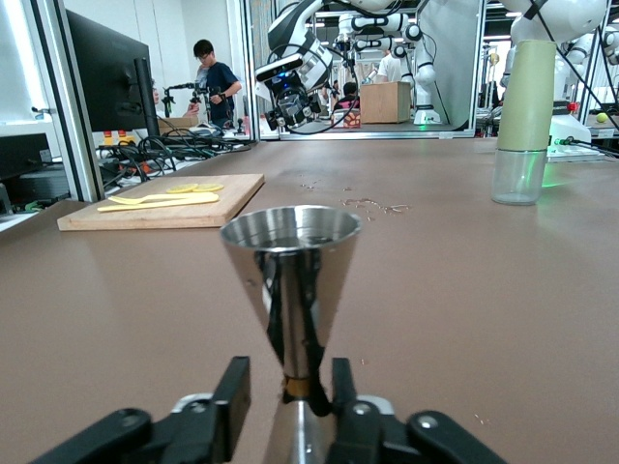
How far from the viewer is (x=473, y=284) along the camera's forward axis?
332 mm

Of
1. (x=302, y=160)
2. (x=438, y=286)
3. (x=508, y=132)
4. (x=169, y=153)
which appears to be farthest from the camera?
(x=169, y=153)

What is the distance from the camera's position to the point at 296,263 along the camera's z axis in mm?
103

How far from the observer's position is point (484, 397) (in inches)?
8.01

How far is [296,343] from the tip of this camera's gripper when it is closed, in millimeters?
56

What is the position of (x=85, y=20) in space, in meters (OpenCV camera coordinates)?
(-0.648, -0.614, 1.059)

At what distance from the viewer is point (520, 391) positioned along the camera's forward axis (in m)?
0.21

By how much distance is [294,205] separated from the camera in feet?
2.05

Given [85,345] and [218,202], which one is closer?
[85,345]

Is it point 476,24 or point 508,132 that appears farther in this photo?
point 476,24

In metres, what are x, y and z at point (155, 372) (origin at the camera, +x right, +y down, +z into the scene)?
(-0.098, 0.085, 0.232)

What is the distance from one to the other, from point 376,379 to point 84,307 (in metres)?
0.25

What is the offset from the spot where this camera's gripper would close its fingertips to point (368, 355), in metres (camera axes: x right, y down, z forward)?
(0.047, 0.015, 0.078)

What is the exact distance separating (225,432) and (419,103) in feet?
10.31

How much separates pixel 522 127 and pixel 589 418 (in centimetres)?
47.2

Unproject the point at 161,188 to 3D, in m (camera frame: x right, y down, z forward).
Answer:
(-0.287, -0.089, 0.705)

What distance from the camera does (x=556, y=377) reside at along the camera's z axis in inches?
8.51

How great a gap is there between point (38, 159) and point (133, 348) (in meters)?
0.69

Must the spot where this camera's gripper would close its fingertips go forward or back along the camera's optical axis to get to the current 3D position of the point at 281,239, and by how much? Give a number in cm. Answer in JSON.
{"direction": "back", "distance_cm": 2.4}

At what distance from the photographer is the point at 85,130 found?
624 mm

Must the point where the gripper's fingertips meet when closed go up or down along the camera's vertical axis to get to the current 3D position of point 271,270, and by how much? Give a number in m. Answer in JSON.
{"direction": "up", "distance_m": 0.053}

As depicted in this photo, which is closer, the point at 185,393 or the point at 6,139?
the point at 185,393

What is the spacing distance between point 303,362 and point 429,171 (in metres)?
0.85

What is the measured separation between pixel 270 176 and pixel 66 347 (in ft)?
2.25

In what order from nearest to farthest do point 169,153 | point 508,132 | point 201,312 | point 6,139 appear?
1. point 201,312
2. point 508,132
3. point 6,139
4. point 169,153

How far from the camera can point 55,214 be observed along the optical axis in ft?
1.91

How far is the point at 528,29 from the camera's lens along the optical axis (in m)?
0.82
